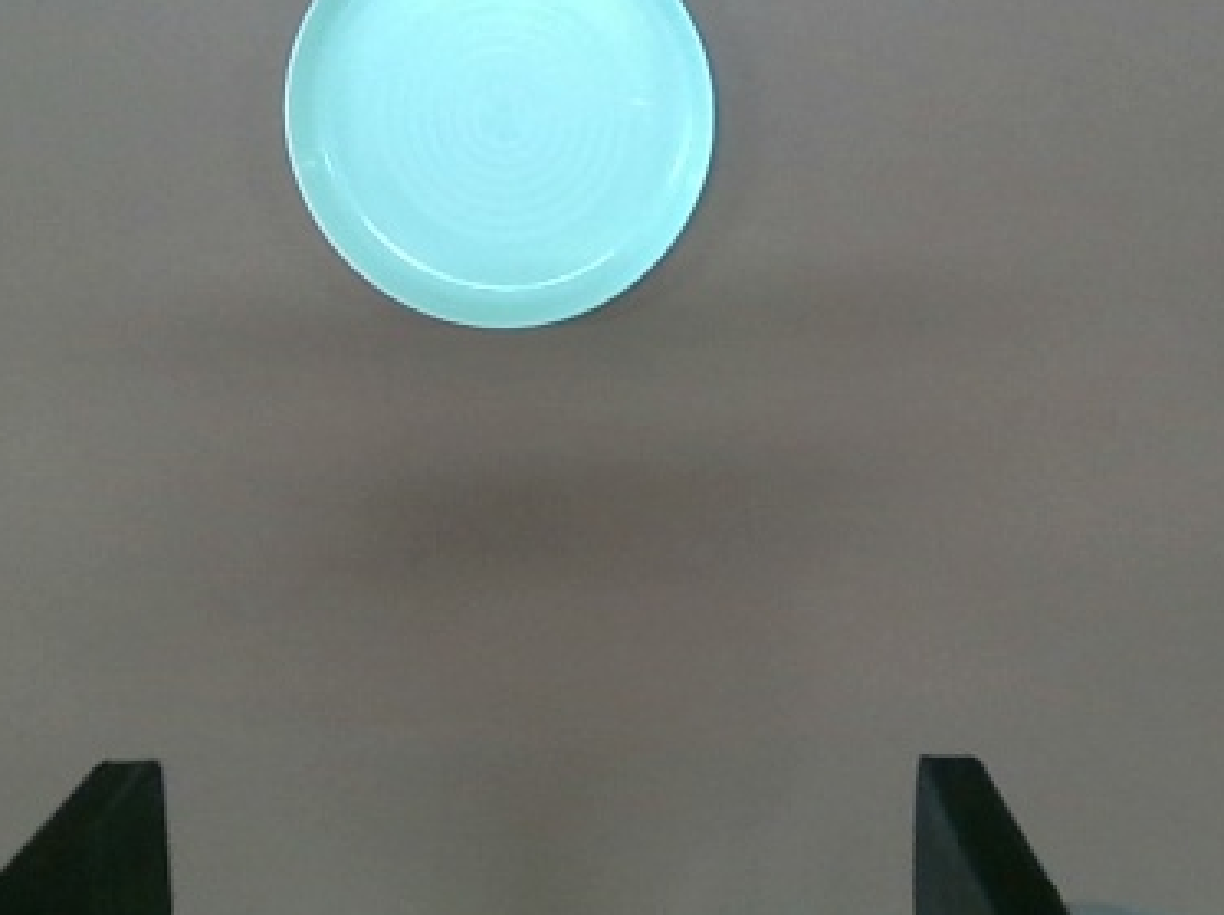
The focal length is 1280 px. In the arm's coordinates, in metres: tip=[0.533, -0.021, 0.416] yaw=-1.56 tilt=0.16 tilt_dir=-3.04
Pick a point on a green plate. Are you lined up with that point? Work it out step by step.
Green plate: pixel (500, 116)
Spot straight below the gripper: (586, 217)
Error right in the image ~ -0.038 m
Error up in the image ~ 0.046 m
Image right, in the arm's axes = (cos(yaw), sin(yaw)) = (cos(-1.56), sin(-1.56)) = (0.011, -1.000)
Image up, in the arm's axes = (-sin(yaw), cos(yaw)) = (1.000, 0.011)
Move = error right * image right + error up * image up = -0.038 * (0.011, -1.000) + 0.046 * (1.000, 0.011) = (0.046, 0.039) m
Goal = tip + move = (0.533, -0.021) + (0.046, 0.039) = (0.579, 0.018) m
Length of the move = sqrt(0.046**2 + 0.039**2) = 0.060 m
Lined up (within 0.02 m)? 0.060 >= 0.02, so no
